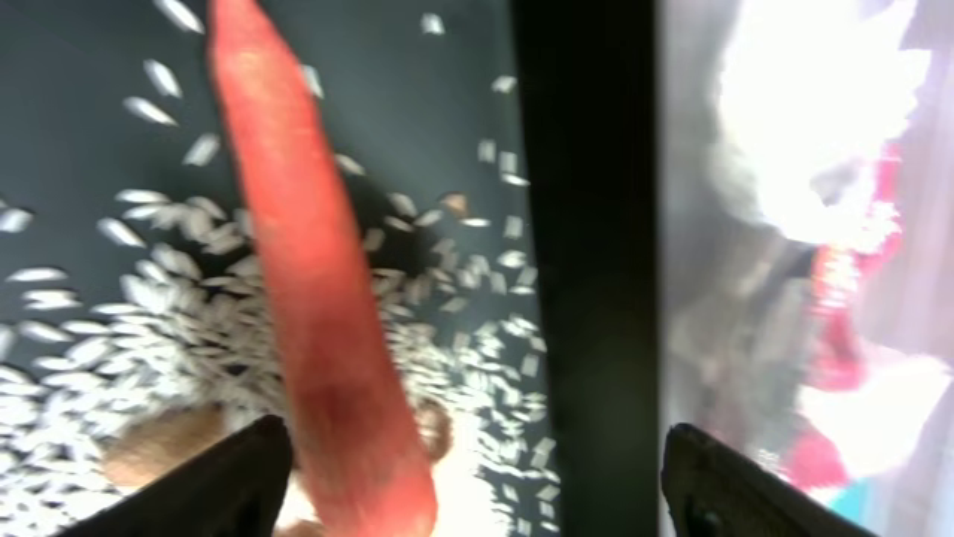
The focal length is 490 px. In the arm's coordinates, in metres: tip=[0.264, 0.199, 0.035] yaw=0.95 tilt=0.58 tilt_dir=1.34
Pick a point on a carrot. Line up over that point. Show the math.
Carrot: pixel (359, 448)
Going straight down, the gripper lands at: (392, 361)
Offset right in the picture ~ -0.016 m
Offset up in the picture ~ -0.008 m
Picture right, in the arm's axes = (cos(yaw), sin(yaw)) = (cos(0.95), sin(0.95)) = (0.582, 0.813)
Picture up, in the arm's axes = (-sin(yaw), cos(yaw)) = (-0.813, 0.582)
Move = offset right * picture right + offset up * picture up = -0.016 * (0.582, 0.813) + (-0.008) * (-0.813, 0.582) = (-0.003, -0.018) m
Target = tip + move = (0.264, 0.199) + (-0.003, -0.018) = (0.261, 0.181) m
Distance to move = sqrt((-0.003)**2 + (-0.018)**2) = 0.018 m
Already lined up (within 0.02 m)? 0.018 < 0.02, so yes
